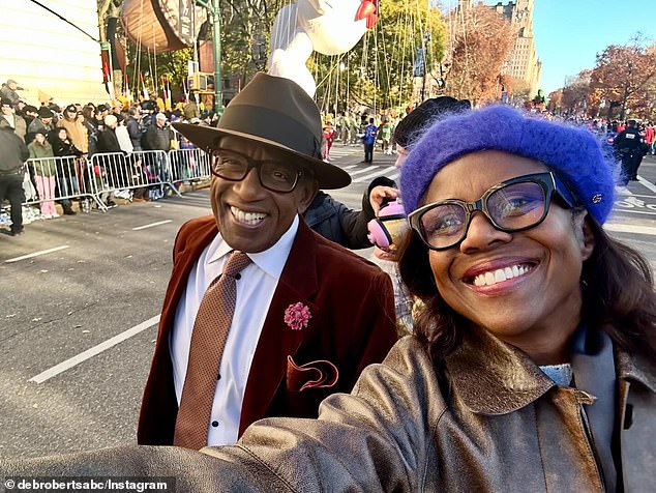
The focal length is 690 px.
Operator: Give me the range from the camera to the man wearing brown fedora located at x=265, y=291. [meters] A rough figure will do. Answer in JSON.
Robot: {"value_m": 1.22}
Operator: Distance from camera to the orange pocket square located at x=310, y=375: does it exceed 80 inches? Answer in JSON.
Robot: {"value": false}
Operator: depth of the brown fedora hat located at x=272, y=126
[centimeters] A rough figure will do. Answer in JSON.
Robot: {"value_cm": 118}
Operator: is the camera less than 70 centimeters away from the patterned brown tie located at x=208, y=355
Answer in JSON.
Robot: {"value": false}
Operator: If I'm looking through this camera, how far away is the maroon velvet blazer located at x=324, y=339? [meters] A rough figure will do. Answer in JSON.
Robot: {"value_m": 1.19}
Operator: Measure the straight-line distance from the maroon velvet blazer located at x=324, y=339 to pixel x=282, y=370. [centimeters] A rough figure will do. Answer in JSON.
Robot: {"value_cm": 9}
